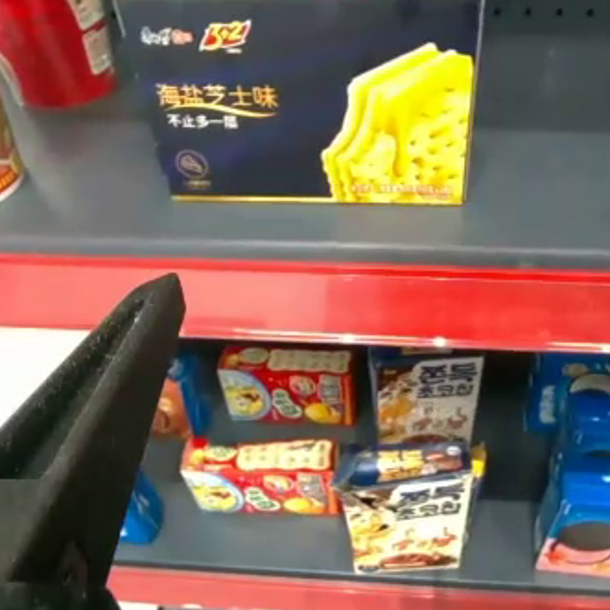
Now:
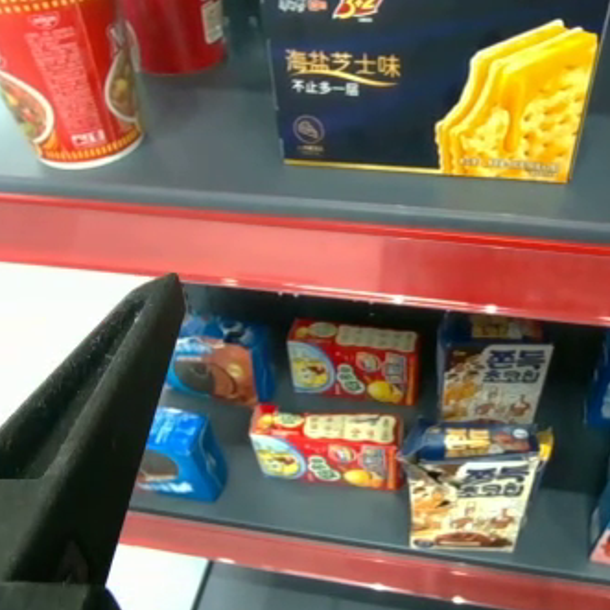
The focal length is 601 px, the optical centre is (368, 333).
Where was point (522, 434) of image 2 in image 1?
[455, 451]
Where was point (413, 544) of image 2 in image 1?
[358, 570]
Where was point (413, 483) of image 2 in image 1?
[349, 510]
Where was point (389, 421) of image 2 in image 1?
[325, 445]
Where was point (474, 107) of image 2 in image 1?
[358, 134]
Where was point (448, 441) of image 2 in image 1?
[381, 464]
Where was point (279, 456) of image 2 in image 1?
[214, 490]
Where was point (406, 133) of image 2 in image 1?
[292, 163]
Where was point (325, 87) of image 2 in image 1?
[202, 121]
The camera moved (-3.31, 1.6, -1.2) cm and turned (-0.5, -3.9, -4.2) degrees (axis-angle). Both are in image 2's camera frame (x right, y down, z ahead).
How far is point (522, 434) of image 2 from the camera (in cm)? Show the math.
In image 1: (455, 451)
Lens distortion: small
Without the rotation = (455, 451) rotated by (0.5, 3.9, 4.2) degrees = (488, 455)
Disparity in x = 488 - 522 = -34 px
Pixels from centre = 488 - 368 = 120 px
Depth = (focal length * move right - pixels from centre * move ahead) / disparity = (601 * (-3.31) - 120 * (-1.2)) / (-34) = (-1989.31 - (-144)) / (-34) = -1845.31 / (-34) = 54.3 cm
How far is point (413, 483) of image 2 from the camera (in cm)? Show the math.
In image 1: (349, 510)
Lens distortion: small
Without the rotation = (349, 510) rotated by (0.5, 3.9, 4.2) degrees = (377, 504)
Disparity in x = 377 - 413 = -36 px
Pixels from centre = 377 - 368 = 9 px
Depth = (focal length * move right - pixels from centre * move ahead) / disparity = (601 * (-3.31) - 9 * (-1.2)) / (-36) = (-1989.31 - (-10.8)) / (-36) = -1978.51 / (-36) = 55.0 cm
